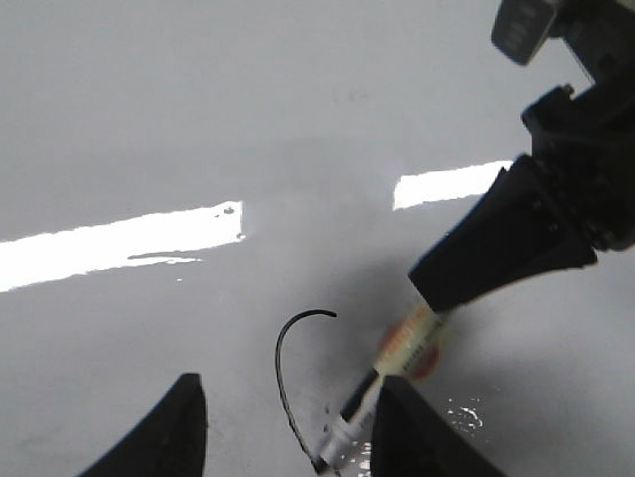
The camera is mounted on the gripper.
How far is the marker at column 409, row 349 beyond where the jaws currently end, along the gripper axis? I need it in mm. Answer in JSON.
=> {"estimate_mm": 142}
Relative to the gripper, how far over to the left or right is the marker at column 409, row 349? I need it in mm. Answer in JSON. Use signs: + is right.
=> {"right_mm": 58}
